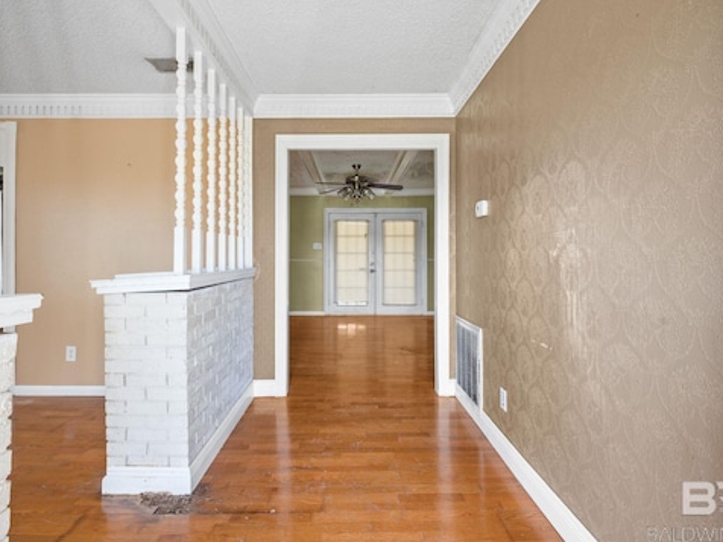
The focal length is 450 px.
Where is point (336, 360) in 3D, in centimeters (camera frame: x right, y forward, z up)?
(-29, 505, -99)

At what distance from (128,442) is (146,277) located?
2.65ft

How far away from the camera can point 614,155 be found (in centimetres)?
146

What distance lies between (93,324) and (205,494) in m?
2.15

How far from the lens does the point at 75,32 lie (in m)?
2.57

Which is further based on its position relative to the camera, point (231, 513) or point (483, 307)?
point (483, 307)

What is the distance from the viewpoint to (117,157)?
3680mm

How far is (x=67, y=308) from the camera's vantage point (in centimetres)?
364

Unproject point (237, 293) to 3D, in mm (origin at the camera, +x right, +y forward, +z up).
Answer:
(-887, 3200, -159)

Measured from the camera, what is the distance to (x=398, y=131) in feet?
12.4

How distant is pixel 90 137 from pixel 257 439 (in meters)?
2.81

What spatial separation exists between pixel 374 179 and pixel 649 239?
6666 mm

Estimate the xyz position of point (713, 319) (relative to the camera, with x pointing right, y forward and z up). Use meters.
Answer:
(0.83, 1.10, -0.11)

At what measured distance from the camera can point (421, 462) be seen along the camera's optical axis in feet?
8.42

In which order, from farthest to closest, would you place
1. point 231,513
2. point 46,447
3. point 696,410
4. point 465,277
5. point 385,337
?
point 385,337 > point 465,277 > point 46,447 > point 231,513 > point 696,410

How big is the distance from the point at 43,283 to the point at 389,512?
332 cm

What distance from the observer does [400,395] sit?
378 centimetres

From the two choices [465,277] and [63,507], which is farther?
[465,277]

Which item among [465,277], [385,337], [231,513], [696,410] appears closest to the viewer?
[696,410]

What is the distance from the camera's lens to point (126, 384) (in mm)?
2152

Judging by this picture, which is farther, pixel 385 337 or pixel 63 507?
pixel 385 337

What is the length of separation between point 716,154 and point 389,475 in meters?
2.01

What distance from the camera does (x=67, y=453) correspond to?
2628 mm
